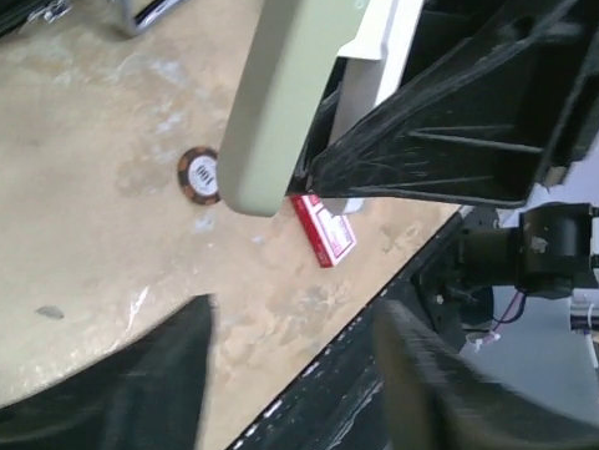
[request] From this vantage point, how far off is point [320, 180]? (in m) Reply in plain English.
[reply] Point [320, 180] lies at roughly 0.174 metres from the camera.
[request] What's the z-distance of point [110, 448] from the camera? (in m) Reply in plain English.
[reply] Along the camera's viewing axis, point [110, 448] is 0.073 metres out.
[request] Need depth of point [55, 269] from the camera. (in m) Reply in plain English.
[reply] Seen from the camera, point [55, 269] lies at a depth of 0.292 metres.
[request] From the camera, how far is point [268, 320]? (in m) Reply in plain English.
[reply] The camera's distance to point [268, 320] comes out to 0.396 metres.
